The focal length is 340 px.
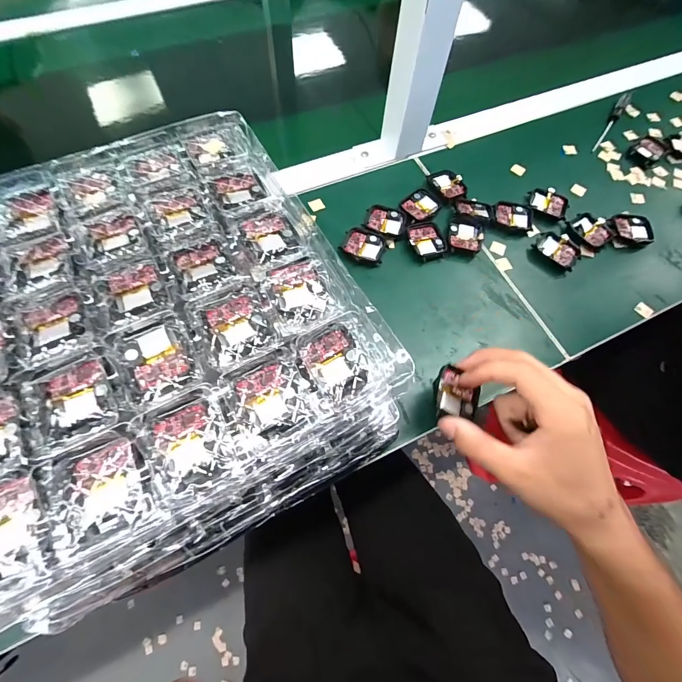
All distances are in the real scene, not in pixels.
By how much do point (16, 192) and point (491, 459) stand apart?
1.344 feet

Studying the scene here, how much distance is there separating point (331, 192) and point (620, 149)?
0.388m

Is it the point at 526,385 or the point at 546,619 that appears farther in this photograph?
the point at 546,619

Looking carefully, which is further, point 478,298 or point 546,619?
point 546,619

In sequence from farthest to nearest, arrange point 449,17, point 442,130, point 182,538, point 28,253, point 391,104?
point 442,130 → point 391,104 → point 449,17 → point 28,253 → point 182,538

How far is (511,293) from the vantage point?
35.7cm

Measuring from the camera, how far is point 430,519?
1.669ft

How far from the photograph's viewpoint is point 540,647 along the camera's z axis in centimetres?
85.1

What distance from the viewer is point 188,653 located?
779mm

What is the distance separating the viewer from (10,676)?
2.417 feet

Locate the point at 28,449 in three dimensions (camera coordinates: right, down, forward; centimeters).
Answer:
(-16.9, 5.9, 18.4)

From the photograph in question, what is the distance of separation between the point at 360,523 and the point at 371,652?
0.659 feet

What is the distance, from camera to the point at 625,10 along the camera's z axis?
3.574 feet

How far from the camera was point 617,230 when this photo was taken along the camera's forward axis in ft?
1.264

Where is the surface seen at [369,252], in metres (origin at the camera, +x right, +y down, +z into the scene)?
(0.030, -0.094, 0.361)

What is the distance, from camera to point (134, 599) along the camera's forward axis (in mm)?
821

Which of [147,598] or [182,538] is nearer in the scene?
[182,538]

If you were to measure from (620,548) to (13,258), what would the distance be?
468 millimetres

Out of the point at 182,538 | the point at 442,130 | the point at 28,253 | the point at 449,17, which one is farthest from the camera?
the point at 442,130

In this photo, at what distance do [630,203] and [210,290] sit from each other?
0.499m

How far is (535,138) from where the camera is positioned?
1.487 ft

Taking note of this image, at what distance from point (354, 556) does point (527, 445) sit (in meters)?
0.406

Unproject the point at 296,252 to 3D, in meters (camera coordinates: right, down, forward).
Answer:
(-0.032, -0.063, 0.243)
